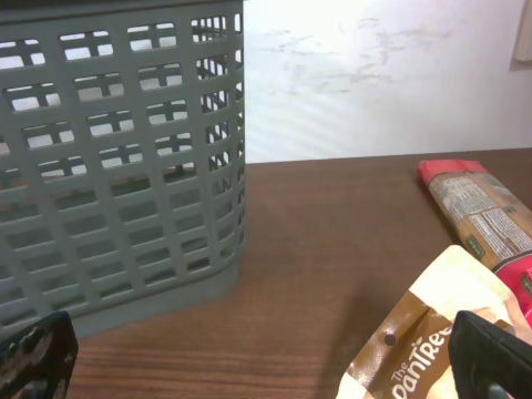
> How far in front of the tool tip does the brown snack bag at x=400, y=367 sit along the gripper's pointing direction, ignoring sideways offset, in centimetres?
~8.4 centimetres
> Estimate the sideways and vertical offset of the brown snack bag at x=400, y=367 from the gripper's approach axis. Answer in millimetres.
Right 81 millimetres, down 113 millimetres
